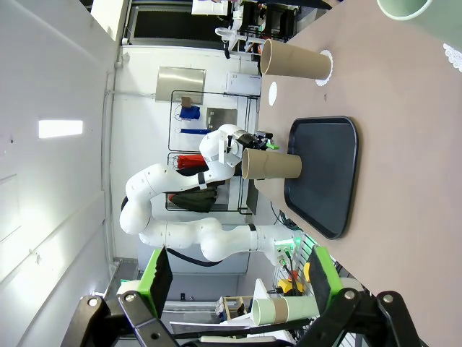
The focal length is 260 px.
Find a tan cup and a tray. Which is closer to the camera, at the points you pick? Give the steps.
Tan cup: at (283, 59), depth ≈ 52.6 cm
Tray: at (325, 141), depth ≈ 59.1 cm
Depths: 52.6 < 59.1
Closer: tan cup
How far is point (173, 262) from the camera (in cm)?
426.9
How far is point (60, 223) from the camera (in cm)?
248.9
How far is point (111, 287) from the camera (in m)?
3.956
